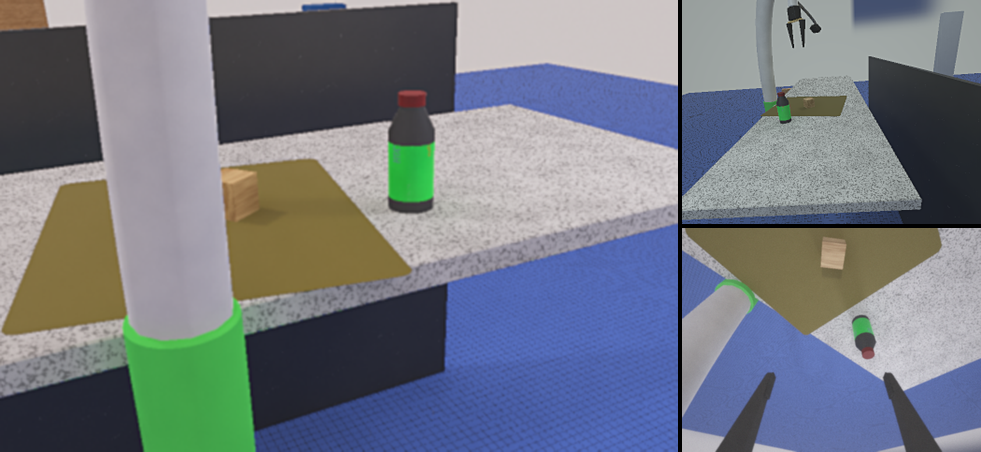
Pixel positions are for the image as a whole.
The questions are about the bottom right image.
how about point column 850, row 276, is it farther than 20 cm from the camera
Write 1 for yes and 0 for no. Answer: 1
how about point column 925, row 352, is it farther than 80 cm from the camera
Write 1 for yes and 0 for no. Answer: 0
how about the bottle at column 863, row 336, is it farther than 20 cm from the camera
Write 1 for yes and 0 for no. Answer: 1
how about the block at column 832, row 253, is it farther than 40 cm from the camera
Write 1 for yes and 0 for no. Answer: 0
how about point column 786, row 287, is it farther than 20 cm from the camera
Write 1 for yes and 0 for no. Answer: 1
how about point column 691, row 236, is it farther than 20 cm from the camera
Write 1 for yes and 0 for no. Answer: 1
